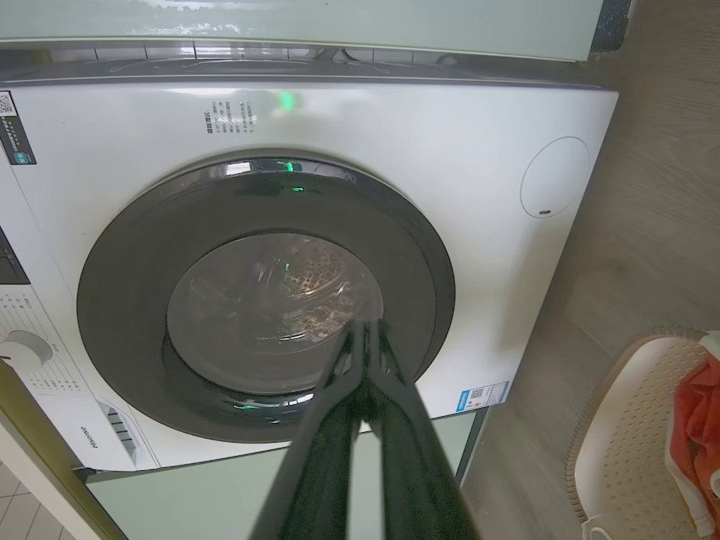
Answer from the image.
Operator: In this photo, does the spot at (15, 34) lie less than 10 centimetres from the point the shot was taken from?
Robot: no
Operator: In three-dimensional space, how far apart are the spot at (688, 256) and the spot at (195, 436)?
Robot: 76.9 centimetres
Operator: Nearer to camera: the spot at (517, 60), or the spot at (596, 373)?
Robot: the spot at (517, 60)
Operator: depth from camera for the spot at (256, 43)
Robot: 37.2 centimetres
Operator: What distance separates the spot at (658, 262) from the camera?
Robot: 47.1 centimetres
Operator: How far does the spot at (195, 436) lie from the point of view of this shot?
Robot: 62.7 centimetres
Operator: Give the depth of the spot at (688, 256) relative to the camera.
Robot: 43.4 centimetres
